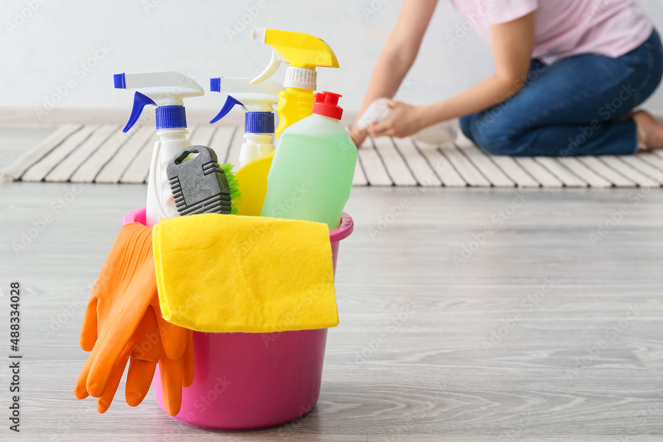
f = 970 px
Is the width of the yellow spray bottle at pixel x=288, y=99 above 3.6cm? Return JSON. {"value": true}
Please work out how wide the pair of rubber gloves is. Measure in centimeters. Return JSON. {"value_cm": 12.7}
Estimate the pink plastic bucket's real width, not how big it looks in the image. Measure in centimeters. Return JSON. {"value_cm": 31.2}
